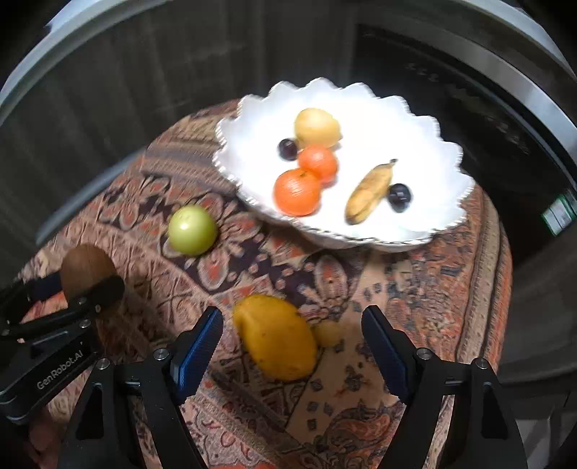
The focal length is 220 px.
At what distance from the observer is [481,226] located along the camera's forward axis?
0.730 feet

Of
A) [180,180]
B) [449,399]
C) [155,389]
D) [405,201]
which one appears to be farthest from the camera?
[180,180]

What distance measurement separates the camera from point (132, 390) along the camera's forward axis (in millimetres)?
55

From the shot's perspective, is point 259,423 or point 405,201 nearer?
point 259,423

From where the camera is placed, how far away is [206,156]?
0.275 m

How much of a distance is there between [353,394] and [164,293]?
191mm

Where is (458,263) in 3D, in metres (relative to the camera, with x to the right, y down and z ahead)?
(0.188, 0.017, 0.199)

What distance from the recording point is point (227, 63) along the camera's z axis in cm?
32.6

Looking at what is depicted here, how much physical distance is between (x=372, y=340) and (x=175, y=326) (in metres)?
0.163

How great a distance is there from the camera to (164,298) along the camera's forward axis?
18.2cm

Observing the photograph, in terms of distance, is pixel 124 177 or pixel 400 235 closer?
pixel 400 235

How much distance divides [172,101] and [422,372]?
0.534 meters

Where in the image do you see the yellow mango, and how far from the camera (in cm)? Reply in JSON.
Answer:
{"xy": [275, 337], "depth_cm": 14.2}

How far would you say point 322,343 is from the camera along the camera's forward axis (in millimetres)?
158

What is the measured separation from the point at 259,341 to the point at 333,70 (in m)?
0.632

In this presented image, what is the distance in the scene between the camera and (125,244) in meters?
0.207

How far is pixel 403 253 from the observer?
0.678 feet

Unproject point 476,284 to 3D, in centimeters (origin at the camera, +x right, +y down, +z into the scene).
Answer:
(21.1, 4.1, 18.6)
